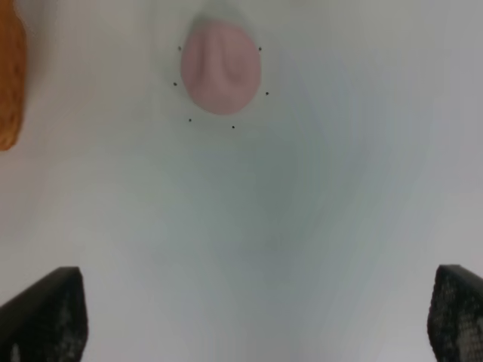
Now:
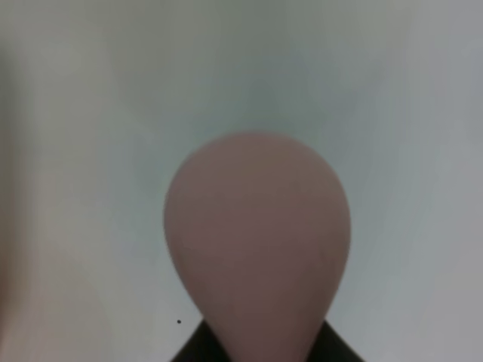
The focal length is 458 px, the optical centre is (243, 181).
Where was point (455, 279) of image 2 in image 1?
[395, 44]
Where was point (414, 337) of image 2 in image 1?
[367, 91]
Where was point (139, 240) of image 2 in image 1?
[148, 23]
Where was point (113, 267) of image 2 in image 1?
[128, 44]
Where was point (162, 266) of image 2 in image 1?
[165, 42]
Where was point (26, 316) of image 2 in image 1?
[59, 83]
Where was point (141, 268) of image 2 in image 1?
[149, 44]
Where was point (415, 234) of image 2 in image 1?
[360, 12]
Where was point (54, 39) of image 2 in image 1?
out of view
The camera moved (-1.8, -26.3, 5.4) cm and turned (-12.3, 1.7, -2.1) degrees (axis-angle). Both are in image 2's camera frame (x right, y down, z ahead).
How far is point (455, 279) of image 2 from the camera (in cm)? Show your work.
In image 1: (395, 44)
Lens distortion: small
With the camera's turn undone = (395, 44) rotated by (12.3, -1.7, 2.1) degrees = (401, -64)
Shift in y = -64 - 279 = -343 px
Pixels from centre = -64 - 181 = -245 px
Depth = (focal length * move down - pixels from centre * move ahead) / shift = (458 * (-26.3) - (-245) * 5.4) / (-343) = (-12045.4 - (-1323)) / (-343) = -10722.4 / (-343) = 31.3 cm
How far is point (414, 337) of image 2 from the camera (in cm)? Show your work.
In image 1: (367, 91)
Lens distortion: small
With the camera's turn undone = (367, 91) rotated by (12.3, -1.7, 2.1) degrees = (366, -11)
Shift in y = -11 - 337 = -348 px
Pixels from centre = -11 - 181 = -192 px
Depth = (focal length * move down - pixels from centre * move ahead) / shift = (458 * (-26.3) - (-192) * 5.4) / (-348) = (-12045.4 - (-1036.8)) / (-348) = -11008.6 / (-348) = 31.6 cm
